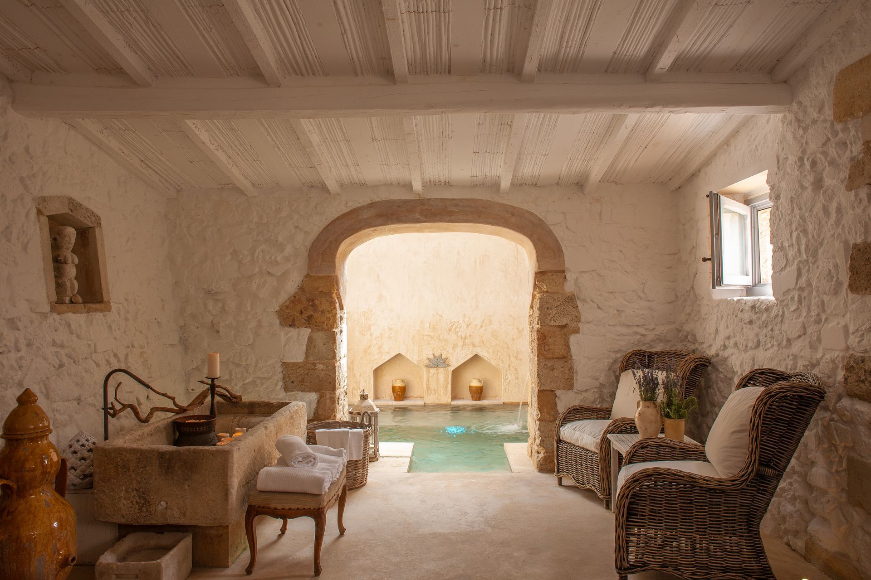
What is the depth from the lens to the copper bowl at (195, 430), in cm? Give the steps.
Edge pixels: (175, 429), (215, 429)
True span parallel to the image plane ~ 21.3 cm
Span in the image = 215 - 175 = 40 px
Focal length ~ 570 px
Depth = focal length * true span / span in the image = 570 * 21.3 / 40 = 303.5 cm
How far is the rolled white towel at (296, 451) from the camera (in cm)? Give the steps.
Edge pixels: (281, 436), (312, 467)
True span parallel to the image plane ~ 21.6 cm
Span in the image = sqrt((312 - 281)**2 + (467 - 436)**2) = 44 px
Depth = focal length * true span / span in the image = 570 * 21.6 / 44 = 279.8 cm
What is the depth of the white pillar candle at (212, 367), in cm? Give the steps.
Edge pixels: (214, 352), (213, 378)
True span parallel to the image plane ~ 14.8 cm
Span in the image = sqrt((214 - 213)**2 + (378 - 352)**2) = 26 px
Depth = focal length * true span / span in the image = 570 * 14.8 / 26 = 324.5 cm
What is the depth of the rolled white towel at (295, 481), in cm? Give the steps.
Edge pixels: (257, 477), (333, 481)
True span parallel to the image plane ~ 35.1 cm
Span in the image = sqrt((333 - 257)**2 + (481 - 477)**2) = 76 px
Depth = focal length * true span / span in the image = 570 * 35.1 / 76 = 263.2 cm
